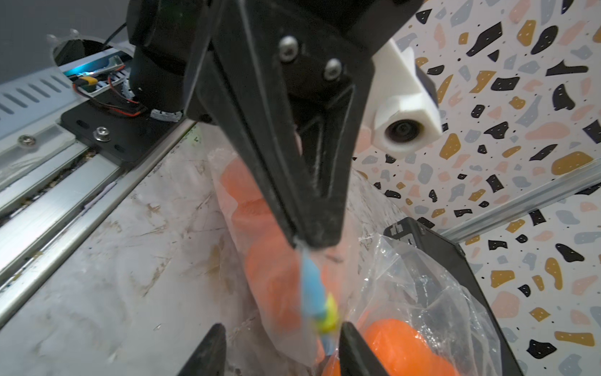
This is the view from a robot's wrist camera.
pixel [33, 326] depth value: 136 mm
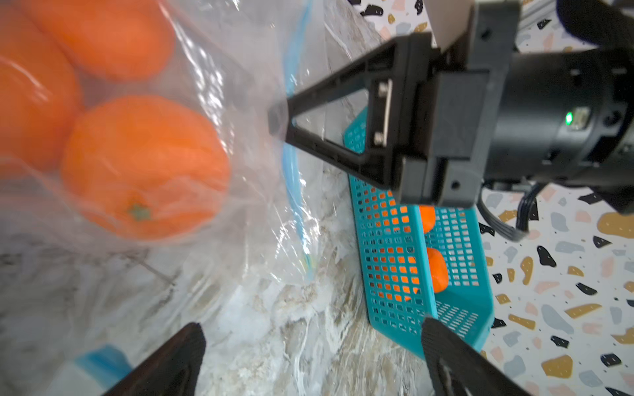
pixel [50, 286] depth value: 127 mm
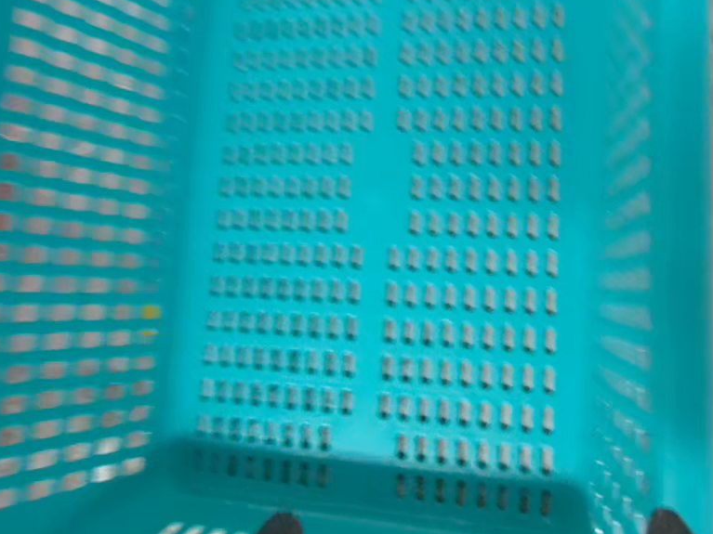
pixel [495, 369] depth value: 270 mm
